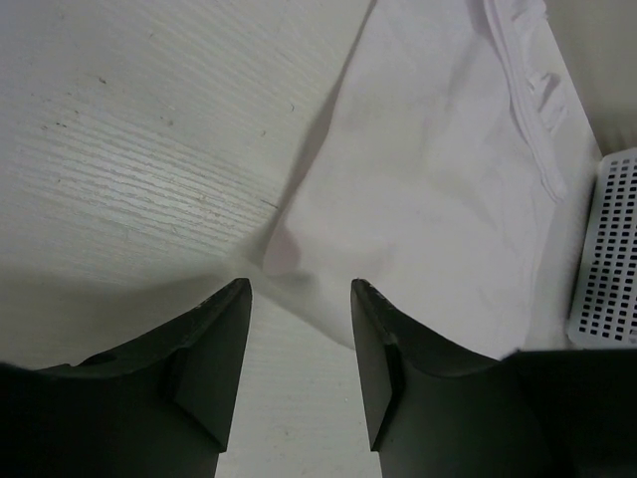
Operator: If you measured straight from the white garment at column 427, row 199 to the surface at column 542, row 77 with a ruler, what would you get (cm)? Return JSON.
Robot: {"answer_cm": 23.1}
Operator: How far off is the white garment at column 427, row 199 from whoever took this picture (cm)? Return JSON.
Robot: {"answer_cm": 25.4}
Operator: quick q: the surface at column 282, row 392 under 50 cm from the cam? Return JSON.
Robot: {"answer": true}
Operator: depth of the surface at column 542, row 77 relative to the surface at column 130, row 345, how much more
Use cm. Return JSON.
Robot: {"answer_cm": 28.7}
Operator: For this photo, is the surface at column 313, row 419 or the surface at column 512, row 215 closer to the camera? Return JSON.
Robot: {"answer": "surface at column 313, row 419"}
